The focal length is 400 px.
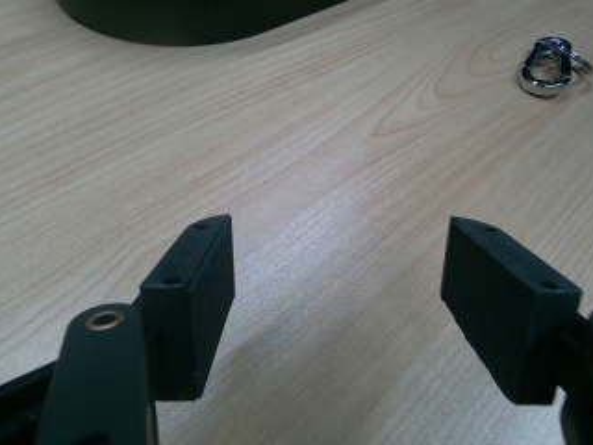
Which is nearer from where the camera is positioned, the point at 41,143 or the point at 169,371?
the point at 169,371

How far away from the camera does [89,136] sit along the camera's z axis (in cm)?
16.3

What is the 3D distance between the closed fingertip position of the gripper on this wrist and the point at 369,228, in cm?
3.6

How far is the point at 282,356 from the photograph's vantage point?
117mm

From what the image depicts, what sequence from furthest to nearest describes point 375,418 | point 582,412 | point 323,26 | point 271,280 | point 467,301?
point 323,26 → point 271,280 → point 375,418 → point 467,301 → point 582,412

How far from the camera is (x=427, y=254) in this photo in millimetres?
140

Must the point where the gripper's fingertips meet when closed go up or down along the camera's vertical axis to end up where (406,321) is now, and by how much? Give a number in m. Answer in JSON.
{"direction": "down", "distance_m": 0.023}

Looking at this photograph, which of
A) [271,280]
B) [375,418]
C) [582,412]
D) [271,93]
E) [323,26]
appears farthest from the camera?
[323,26]

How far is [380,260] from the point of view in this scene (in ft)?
0.453

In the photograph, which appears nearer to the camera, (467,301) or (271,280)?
(467,301)

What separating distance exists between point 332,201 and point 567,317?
3.72 inches

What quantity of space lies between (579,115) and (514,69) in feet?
0.136

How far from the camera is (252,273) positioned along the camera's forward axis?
132 mm

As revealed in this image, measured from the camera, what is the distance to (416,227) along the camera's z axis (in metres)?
0.147

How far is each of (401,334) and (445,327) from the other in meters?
0.015

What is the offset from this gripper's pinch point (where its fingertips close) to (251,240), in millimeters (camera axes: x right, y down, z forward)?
(-26, -1, 26)

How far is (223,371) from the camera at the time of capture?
114mm

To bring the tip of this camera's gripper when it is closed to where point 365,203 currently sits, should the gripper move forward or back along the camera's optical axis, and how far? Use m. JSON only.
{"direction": "forward", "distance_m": 0.039}

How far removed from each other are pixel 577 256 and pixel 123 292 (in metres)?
0.157

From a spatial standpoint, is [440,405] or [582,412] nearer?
[582,412]

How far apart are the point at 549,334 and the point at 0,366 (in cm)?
13.3

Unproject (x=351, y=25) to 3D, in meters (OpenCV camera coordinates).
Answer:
(0.031, -0.112, 0.227)

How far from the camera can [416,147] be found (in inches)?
6.76

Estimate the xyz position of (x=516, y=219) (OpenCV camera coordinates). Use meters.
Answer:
(0.084, -0.001, 0.152)

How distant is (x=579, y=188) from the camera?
0.163m

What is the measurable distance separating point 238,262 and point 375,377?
5.6 cm

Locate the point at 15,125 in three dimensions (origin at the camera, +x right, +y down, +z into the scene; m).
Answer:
(-0.115, -0.040, 0.164)
